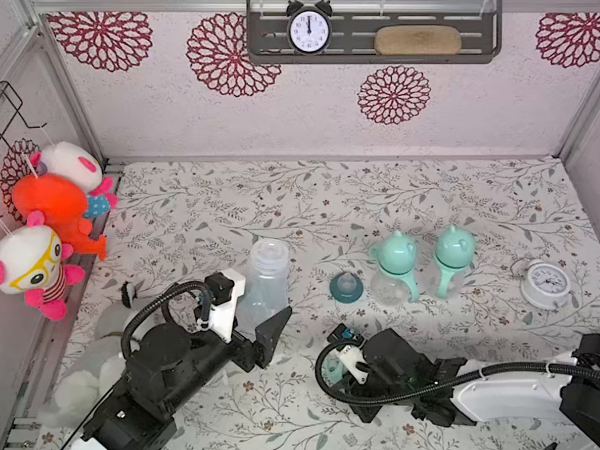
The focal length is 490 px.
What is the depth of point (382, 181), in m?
1.195
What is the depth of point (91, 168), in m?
0.966
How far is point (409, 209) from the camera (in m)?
1.145
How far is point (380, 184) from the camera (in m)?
1.192
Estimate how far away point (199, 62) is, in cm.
106.7
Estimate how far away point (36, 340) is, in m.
0.983
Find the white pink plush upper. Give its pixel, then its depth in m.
(70, 159), 0.953 m
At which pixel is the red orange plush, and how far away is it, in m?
(49, 195), 0.903 m
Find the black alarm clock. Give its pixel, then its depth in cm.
(309, 15), 90.7 cm
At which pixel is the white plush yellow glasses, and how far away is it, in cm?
(29, 261), 81.3 cm
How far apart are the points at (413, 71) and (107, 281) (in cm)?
80.3
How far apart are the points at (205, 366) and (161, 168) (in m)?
0.698
